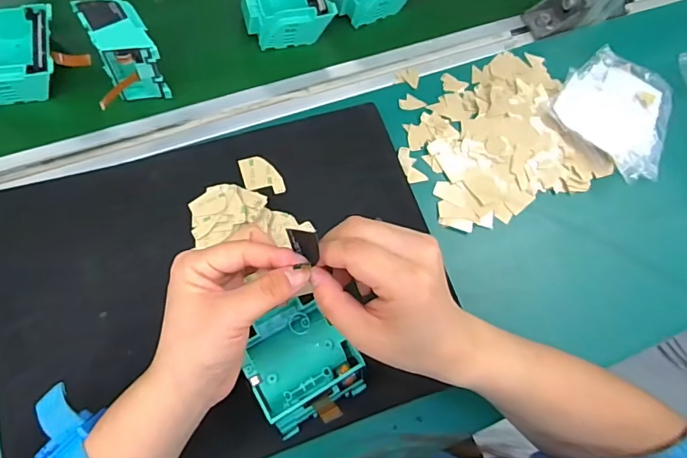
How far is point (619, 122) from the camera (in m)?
0.452
